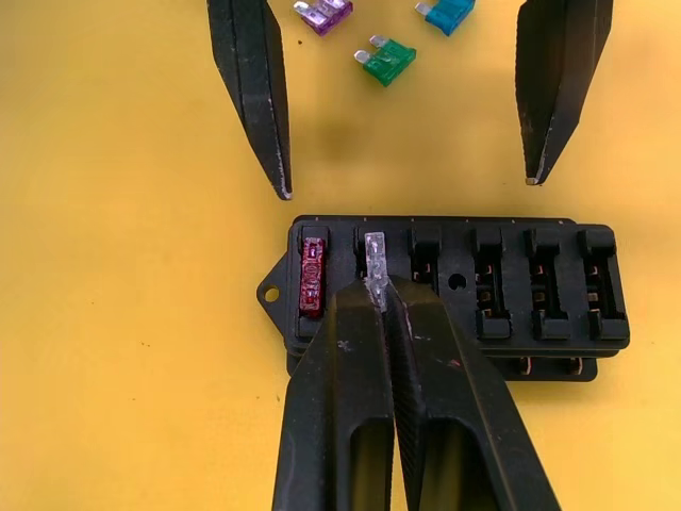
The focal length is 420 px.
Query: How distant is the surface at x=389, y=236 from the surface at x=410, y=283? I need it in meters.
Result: Just about 0.018 m.
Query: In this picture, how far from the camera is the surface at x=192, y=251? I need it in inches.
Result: The depth is 5.3 in.
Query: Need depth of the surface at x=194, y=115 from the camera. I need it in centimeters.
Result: Close to 15.0 cm.
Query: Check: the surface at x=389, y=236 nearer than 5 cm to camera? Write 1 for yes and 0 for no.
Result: 0
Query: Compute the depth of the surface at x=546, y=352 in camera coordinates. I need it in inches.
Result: 4.2 in from the camera.
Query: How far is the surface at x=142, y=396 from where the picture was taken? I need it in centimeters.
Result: Roughly 12.1 cm.
